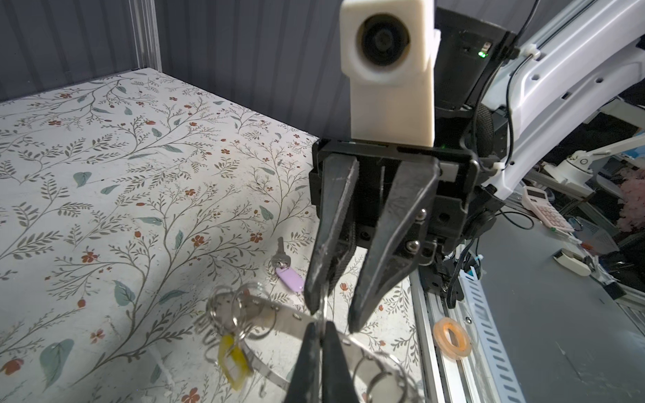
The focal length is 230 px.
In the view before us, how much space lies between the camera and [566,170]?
0.998 metres

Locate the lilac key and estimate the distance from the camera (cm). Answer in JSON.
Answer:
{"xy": [281, 262], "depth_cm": 32.3}

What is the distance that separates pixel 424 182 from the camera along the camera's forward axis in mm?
124

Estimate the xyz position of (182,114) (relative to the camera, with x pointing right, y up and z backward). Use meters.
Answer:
(-0.304, 0.178, -0.506)

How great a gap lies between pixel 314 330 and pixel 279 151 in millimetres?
472

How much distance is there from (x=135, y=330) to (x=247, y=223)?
172 millimetres

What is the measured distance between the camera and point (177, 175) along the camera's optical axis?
0.377 meters

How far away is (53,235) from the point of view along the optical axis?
0.841ft

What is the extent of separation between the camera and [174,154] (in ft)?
1.344

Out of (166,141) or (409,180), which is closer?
(409,180)

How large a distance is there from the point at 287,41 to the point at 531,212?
0.839 meters

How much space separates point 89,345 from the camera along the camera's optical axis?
20.4 centimetres

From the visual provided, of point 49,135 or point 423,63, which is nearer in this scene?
point 423,63

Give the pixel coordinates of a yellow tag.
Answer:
(232, 358)

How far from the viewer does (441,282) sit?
0.387 metres

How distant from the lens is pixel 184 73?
0.654m

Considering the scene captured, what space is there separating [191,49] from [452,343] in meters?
0.819

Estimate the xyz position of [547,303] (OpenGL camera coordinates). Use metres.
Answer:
(0.423, -0.180, -0.445)
